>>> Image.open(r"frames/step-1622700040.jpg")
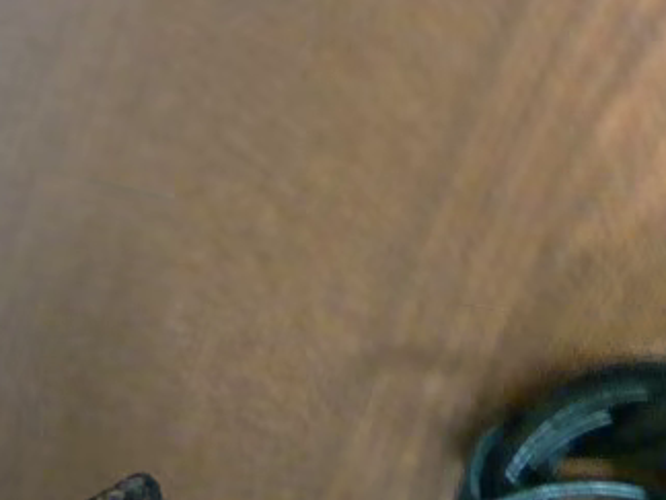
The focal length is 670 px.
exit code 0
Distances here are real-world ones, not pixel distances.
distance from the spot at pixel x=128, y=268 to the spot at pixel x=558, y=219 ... 16.1 cm
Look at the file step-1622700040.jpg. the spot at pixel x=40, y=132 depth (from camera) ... 28.1 cm
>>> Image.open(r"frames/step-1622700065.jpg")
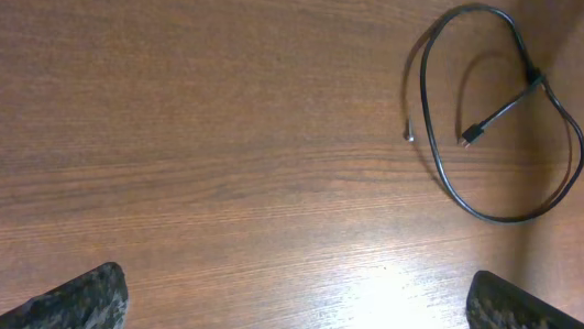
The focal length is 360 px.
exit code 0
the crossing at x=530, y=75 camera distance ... 44.7 cm
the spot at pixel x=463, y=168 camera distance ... 40.2 cm
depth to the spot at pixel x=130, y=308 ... 27.5 cm
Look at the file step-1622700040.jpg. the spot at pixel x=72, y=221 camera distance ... 27.7 cm
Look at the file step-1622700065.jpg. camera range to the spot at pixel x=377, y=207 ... 35.8 cm
